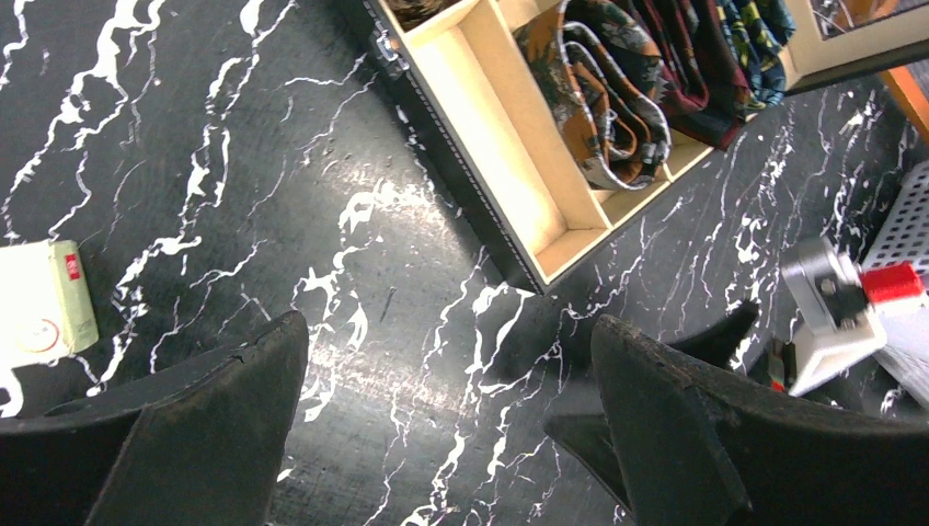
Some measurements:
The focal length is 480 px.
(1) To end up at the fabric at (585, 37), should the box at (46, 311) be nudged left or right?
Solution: Right.
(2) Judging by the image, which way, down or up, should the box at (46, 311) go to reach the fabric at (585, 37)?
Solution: Up.
